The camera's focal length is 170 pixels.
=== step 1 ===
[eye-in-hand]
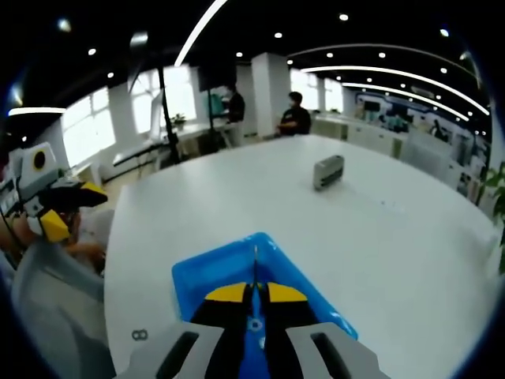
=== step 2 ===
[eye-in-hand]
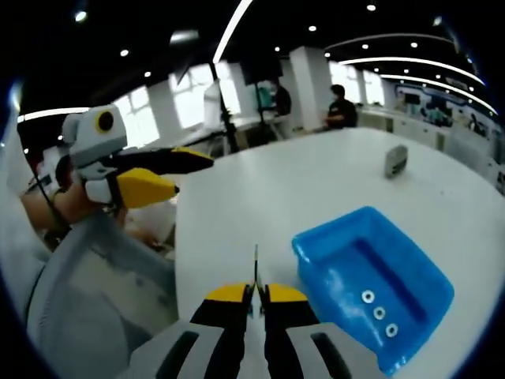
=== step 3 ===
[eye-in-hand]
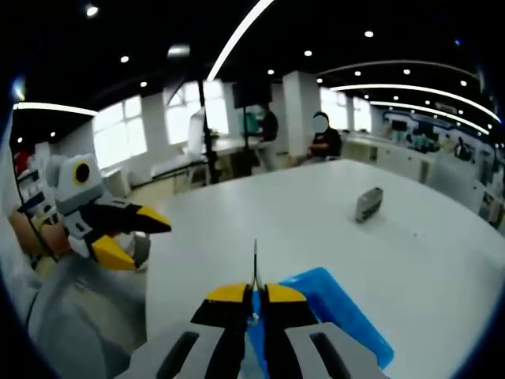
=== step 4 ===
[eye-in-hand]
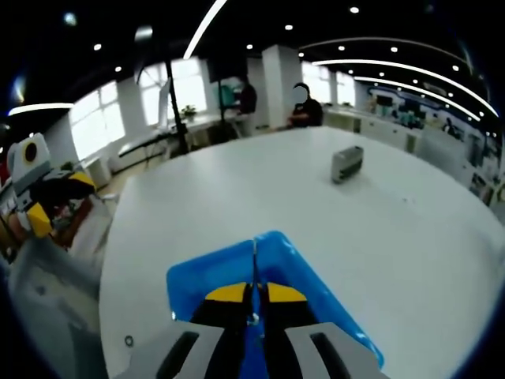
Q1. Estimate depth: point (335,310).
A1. 3.7 inches

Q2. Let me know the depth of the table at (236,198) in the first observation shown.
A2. 15.2 inches

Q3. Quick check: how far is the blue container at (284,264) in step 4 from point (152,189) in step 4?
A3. 16.3 inches

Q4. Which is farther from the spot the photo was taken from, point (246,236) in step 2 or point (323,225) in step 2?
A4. Point (246,236) in step 2

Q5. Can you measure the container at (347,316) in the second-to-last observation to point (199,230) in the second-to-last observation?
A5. 14.8 inches

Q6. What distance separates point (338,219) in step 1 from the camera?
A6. 11.7 inches

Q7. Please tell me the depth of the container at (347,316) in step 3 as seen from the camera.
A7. 5.6 inches

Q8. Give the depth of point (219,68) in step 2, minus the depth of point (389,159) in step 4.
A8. 98.1 inches

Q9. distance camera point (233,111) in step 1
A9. 81.1 inches

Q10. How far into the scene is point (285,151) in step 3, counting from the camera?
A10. 176.7 inches

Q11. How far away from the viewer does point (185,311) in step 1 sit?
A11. 4.7 inches

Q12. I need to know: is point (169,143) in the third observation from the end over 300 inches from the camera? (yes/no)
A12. No

